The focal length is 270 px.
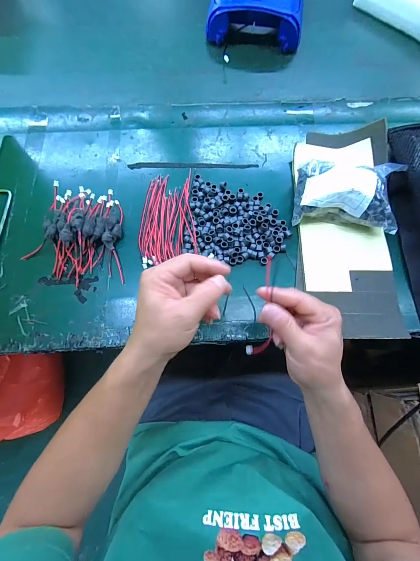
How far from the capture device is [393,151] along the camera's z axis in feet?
1.228

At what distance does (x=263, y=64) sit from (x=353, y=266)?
413 mm

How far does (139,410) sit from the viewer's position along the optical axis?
280 mm

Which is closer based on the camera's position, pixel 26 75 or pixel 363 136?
pixel 363 136

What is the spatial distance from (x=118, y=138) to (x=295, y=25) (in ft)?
1.192

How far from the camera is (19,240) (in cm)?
38.6

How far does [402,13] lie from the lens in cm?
48.5

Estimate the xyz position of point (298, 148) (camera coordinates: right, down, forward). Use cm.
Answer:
(13.7, -20.2, 41.1)

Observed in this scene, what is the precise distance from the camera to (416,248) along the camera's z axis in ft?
1.174

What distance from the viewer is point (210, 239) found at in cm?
37.0

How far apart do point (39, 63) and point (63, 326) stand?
507 millimetres

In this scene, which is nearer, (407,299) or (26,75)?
(407,299)

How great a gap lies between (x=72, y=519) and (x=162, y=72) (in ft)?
2.128

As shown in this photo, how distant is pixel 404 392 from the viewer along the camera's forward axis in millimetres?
529

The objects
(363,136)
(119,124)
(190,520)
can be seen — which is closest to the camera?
(190,520)

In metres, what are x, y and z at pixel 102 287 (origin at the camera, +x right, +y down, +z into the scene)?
(-0.143, 0.009, 0.364)

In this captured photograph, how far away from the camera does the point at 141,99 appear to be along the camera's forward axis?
0.464 metres

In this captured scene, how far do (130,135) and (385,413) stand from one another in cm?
70.5

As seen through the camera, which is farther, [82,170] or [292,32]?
[292,32]

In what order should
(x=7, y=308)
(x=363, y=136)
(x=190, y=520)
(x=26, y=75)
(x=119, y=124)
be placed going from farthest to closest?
1. (x=26, y=75)
2. (x=119, y=124)
3. (x=363, y=136)
4. (x=7, y=308)
5. (x=190, y=520)

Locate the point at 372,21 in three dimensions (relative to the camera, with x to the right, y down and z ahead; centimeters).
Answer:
(31.5, -50.0, 52.1)

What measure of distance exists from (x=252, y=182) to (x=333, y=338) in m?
0.266

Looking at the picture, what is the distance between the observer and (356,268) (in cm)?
35.9
